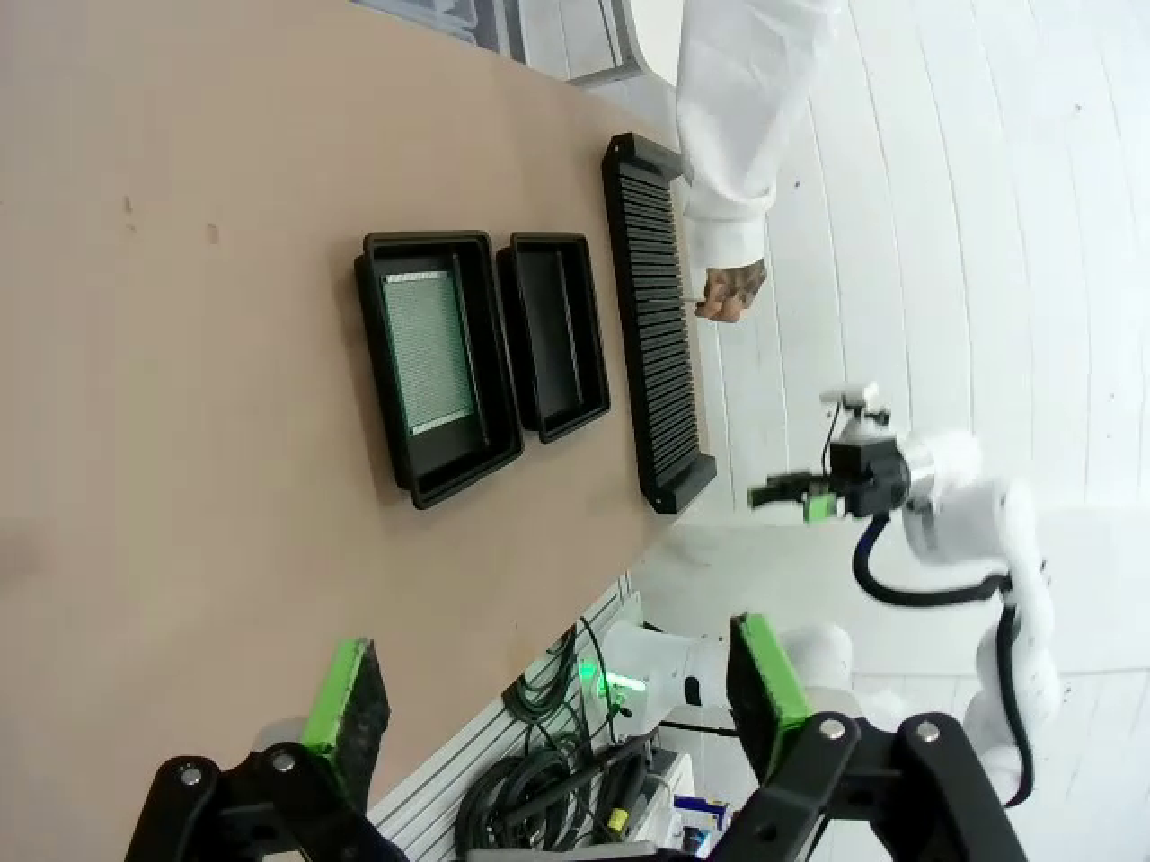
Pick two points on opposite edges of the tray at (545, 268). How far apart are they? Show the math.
True size ≈ 18.8 cm
Edge pixels: (539, 234), (567, 431)
Apparent size = √((567 − 539)² + (431 − 234)²) = 199 px
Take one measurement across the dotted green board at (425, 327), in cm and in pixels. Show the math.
True size ≈ 11.8 cm
Edge pixels: (416, 273), (442, 424)
Apparent size = √((442 − 416)² + (424 − 273)²) = 153 px
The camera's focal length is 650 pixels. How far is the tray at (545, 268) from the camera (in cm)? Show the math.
Depth = focal length × true size / apparent size = 650 × 18.8 / 199 = 61.4 cm
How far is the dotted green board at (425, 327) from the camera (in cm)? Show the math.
Depth = focal length × true size / apparent size = 650 × 11.8 / 153 = 50.1 cm
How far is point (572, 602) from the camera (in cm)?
66.4
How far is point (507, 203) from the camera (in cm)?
57.9
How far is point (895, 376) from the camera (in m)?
1.728
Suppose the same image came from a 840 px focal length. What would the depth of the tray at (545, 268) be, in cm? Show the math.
Depth = focal length × true size / apparent size = 840 × 18.8 / 199 = 79.4 cm
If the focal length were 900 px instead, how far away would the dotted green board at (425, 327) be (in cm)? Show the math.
Depth = focal length × true size / apparent size = 900 × 11.8 / 153 = 69.4 cm
